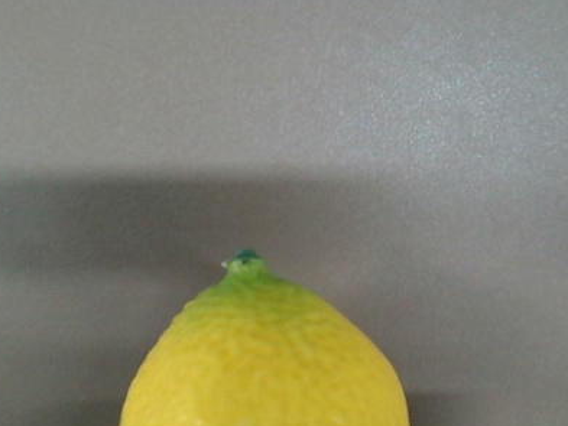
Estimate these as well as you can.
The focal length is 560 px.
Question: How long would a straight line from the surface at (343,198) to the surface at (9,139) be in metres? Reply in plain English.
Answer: The direct distance between the surface at (343,198) and the surface at (9,139) works out to 0.100 meters.

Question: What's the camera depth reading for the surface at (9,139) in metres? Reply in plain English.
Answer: The z-distance from the camera to the surface at (9,139) is 0.173 meters.

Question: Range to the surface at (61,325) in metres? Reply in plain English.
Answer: The surface at (61,325) is at a depth of 0.176 meters.

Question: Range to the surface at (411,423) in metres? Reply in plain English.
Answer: The camera sees the surface at (411,423) at a depth of 0.172 meters.

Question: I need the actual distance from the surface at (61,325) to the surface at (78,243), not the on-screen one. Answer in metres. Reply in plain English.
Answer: The direct distance between the surface at (61,325) and the surface at (78,243) works out to 0.027 meters.

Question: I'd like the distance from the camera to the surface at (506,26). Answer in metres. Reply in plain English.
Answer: Seen from the camera, the surface at (506,26) lies at a depth of 0.160 meters.

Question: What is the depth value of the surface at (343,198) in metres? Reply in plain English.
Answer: The scene depth at the surface at (343,198) is 0.168 meters.

